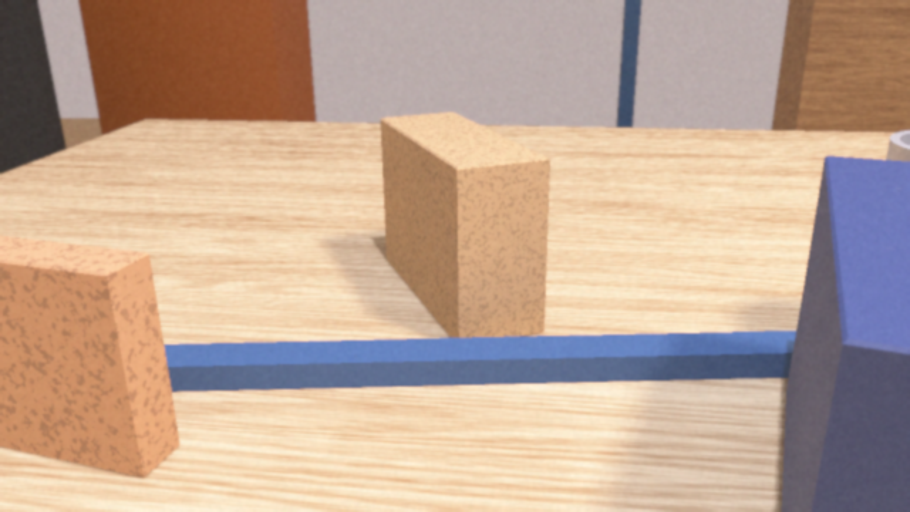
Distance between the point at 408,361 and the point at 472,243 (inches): 2.2
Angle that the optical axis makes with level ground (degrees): 21
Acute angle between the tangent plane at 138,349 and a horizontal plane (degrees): 90
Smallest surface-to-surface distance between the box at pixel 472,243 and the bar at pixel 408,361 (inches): 0.4
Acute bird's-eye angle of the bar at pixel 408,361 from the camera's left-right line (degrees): 2
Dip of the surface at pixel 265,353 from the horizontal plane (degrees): 0
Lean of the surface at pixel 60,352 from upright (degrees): 0
